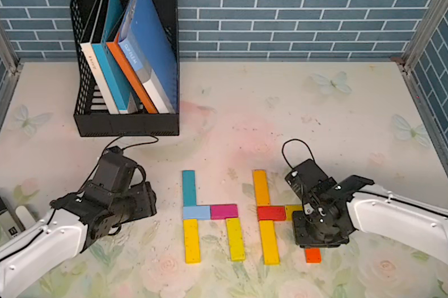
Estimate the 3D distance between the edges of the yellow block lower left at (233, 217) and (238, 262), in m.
0.094
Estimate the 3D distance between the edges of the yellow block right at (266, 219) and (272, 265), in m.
0.093
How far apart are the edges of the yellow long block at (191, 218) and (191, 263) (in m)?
0.091
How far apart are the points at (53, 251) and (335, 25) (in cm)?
95.6
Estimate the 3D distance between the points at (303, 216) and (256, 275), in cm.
15.9
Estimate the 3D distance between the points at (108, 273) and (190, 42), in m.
0.661
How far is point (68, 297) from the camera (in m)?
0.827
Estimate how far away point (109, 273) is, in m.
0.853
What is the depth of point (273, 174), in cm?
99.5
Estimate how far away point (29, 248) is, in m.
0.518
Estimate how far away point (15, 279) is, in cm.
48.1
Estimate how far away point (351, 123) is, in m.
1.109
